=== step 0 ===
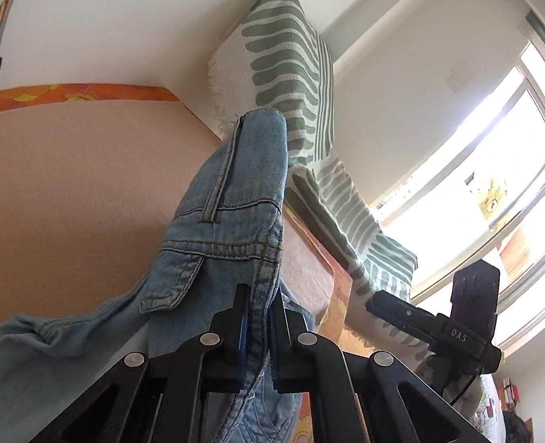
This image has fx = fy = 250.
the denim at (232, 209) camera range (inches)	5.1
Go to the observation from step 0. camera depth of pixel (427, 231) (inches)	54.0
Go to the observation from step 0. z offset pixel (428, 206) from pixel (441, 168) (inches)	7.8
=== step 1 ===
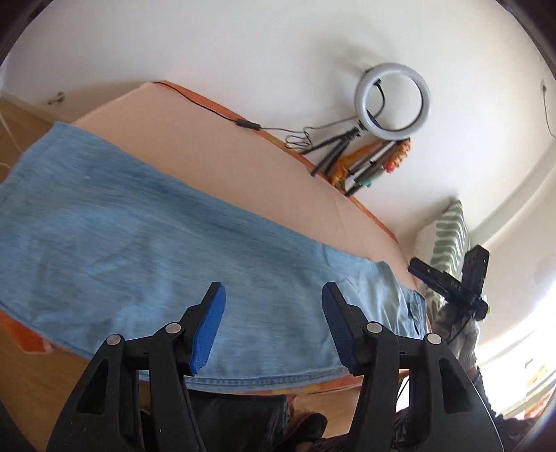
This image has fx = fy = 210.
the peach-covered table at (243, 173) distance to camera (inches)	12.8
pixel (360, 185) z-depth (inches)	25.1
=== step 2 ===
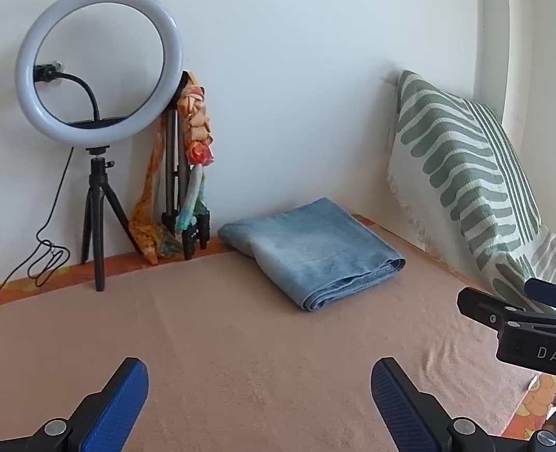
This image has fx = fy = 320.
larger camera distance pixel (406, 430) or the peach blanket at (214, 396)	peach blanket at (214, 396)
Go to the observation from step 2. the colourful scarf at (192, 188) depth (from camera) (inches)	19.0
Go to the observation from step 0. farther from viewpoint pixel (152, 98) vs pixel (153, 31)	pixel (152, 98)
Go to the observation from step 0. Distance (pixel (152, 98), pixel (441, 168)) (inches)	54.7
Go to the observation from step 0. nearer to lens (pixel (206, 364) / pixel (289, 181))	pixel (206, 364)
